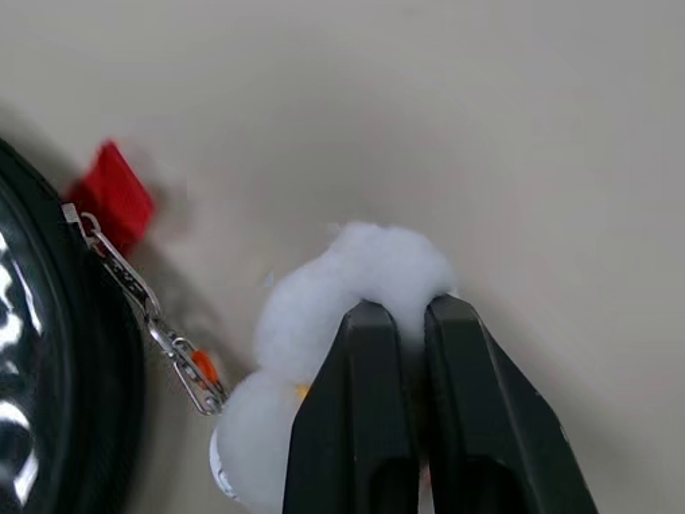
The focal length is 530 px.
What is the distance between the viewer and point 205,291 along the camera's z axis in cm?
12.5

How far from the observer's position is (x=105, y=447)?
0.351 ft

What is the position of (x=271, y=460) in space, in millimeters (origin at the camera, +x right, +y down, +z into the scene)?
(-12, 34, 88)

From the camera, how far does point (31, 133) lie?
0.438ft

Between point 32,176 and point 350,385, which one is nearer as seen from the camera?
point 350,385

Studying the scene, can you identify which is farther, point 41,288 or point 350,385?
point 41,288

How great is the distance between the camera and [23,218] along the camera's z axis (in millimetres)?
112

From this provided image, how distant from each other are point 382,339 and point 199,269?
66 mm

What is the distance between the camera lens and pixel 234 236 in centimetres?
13.1

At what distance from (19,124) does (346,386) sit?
0.116m

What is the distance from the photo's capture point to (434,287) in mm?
91

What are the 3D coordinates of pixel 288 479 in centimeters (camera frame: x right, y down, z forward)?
(-0.6, 2.6, 6.1)

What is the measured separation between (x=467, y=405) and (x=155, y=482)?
0.260 feet

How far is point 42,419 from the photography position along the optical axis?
105 millimetres

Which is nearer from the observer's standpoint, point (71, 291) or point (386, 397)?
point (386, 397)

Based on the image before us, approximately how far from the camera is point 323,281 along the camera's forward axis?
0.096 m
